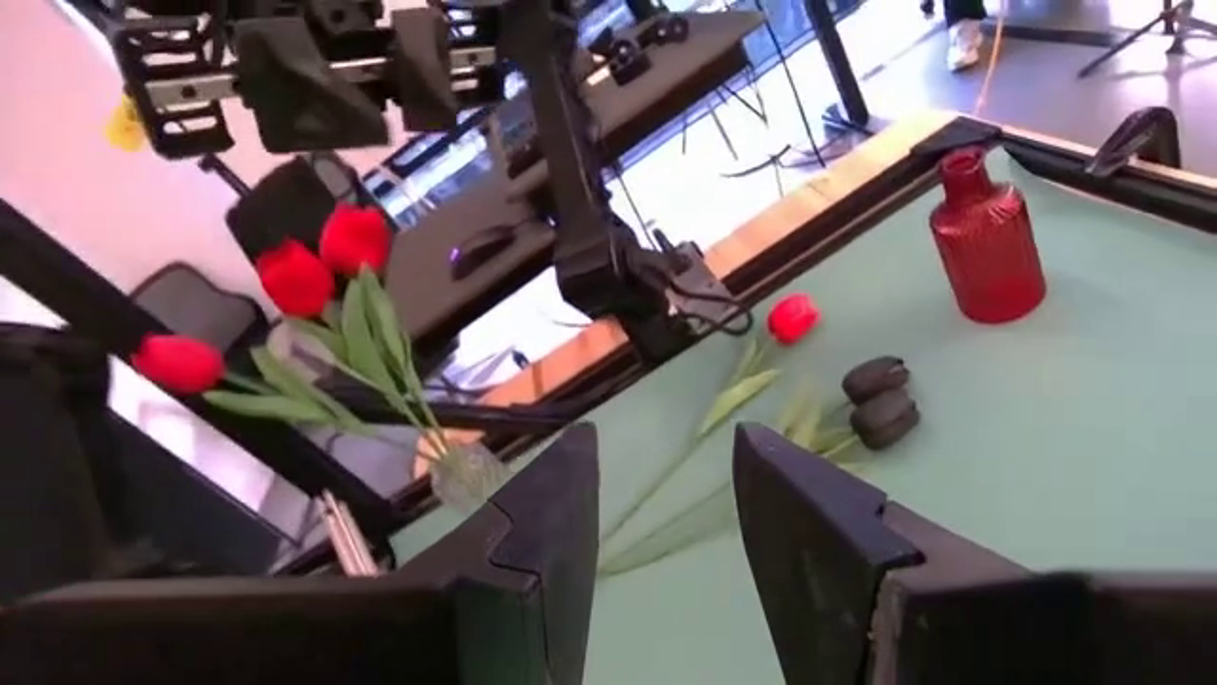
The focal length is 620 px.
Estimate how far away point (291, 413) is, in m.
0.419
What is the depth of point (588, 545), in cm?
8.5
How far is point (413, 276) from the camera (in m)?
1.155
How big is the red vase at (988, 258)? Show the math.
Real span ≈ 13.0 cm
Edge pixels: (961, 149), (1004, 320)
Apparent span = √((1004 − 961)² + (320 − 149)²) = 176 px
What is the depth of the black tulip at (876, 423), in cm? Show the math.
Real span ≈ 4.4 cm
Edge pixels: (858, 436), (911, 401)
Apparent span = √((911 − 858)² + (436 − 401)²) = 64 px
Distance from the camera = focal length × real span ÷ apparent span = 620 × 4.4 ÷ 64 = 42.6 cm
